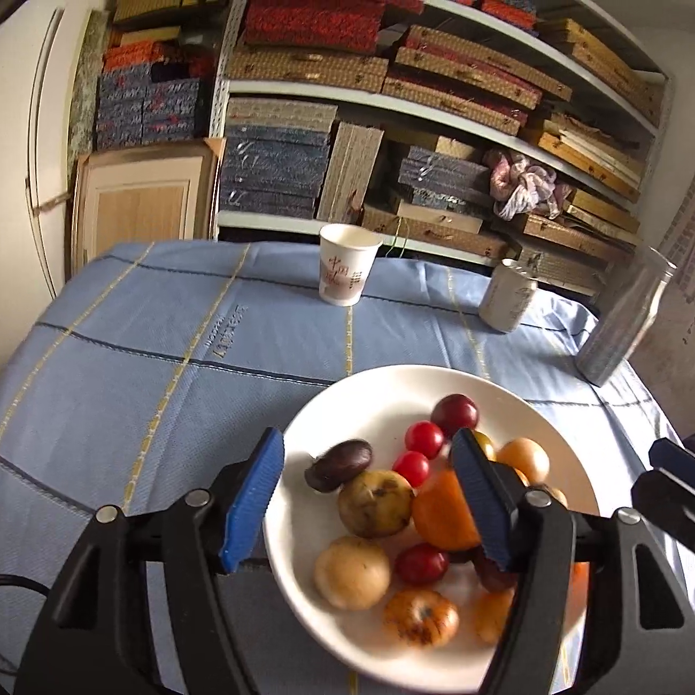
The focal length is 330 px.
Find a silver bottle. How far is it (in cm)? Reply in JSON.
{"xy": [624, 318], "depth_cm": 34.0}
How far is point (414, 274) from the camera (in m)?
0.493
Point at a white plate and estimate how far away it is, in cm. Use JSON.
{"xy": [372, 391], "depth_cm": 26.2}
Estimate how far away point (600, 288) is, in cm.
134.4
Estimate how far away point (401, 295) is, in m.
0.450
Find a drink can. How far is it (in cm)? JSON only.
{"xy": [509, 295], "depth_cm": 40.1}
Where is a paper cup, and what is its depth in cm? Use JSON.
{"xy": [347, 265], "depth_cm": 36.0}
